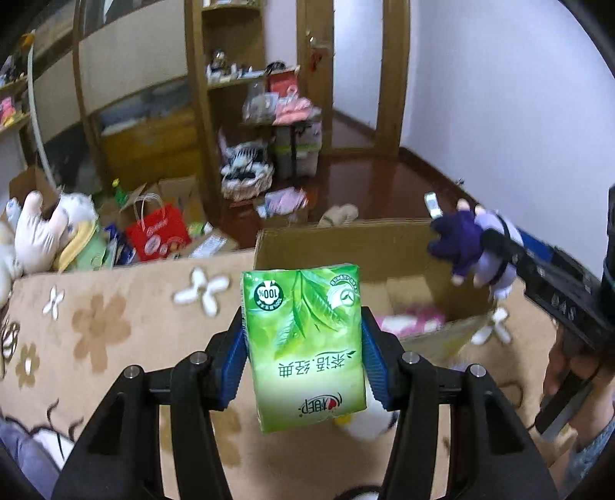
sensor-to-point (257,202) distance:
112.4 centimeters.
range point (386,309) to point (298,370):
25.4 centimeters.
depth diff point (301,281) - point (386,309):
-21.5 centimeters.
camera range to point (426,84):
134.0 centimeters.
